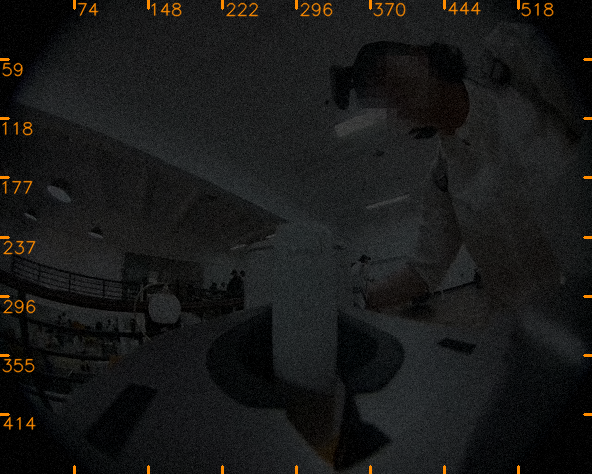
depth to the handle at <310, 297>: 0.08 meters.
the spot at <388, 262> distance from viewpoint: 4.20 meters.
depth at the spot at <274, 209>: 2.16 meters.
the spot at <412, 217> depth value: 3.97 meters.
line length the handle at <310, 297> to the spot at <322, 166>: 3.25 meters.
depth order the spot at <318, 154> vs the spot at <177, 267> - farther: The spot at <177, 267>.
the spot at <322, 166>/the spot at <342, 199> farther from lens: The spot at <342, 199>.
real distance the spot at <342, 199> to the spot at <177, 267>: 6.70 meters.
